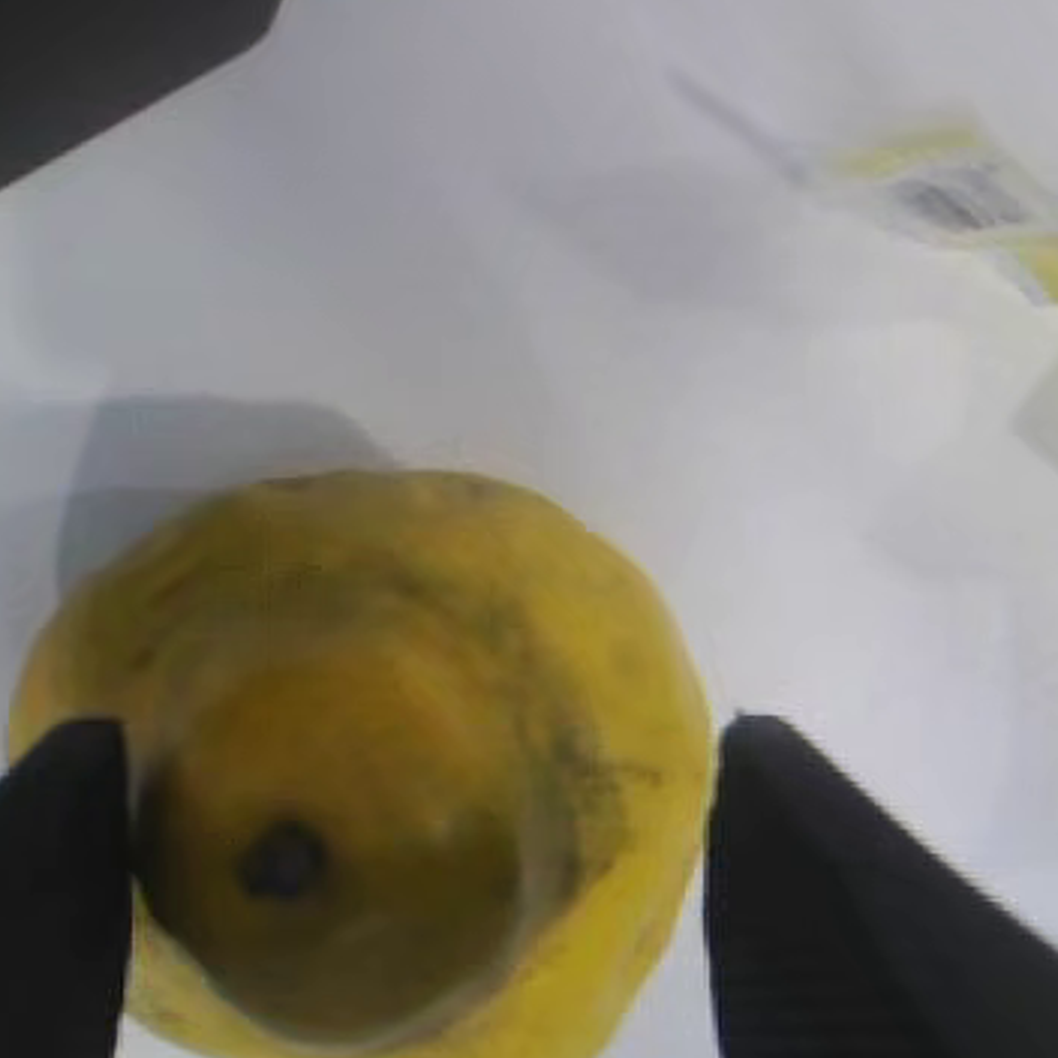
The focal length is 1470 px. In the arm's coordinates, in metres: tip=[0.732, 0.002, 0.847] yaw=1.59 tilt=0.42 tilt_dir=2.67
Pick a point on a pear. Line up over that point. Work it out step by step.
Pear: at (392, 903)
Spot straight below the gripper: (423, 822)
Error right in the picture ~ -0.006 m
Error up in the picture ~ -0.002 m
Picture right, in the arm's axes = (cos(yaw), sin(yaw)) = (cos(1.59), sin(1.59)) = (-0.019, 1.000)
Picture up, in the arm's axes = (-sin(yaw), cos(yaw)) = (-1.000, -0.019)
Move = error right * picture right + error up * picture up = -0.006 * (-0.019, 1.000) + (-0.002) * (-1.000, -0.019) = (0.002, -0.006) m
New position = tip + move = (0.732, 0.002) + (0.002, -0.006) = (0.734, -0.004) m
Length of the move = sqrt(0.002**2 + (-0.006)**2) = 0.006 m
Lined up already (within 0.02 m)? 0.006 < 0.02, so yes
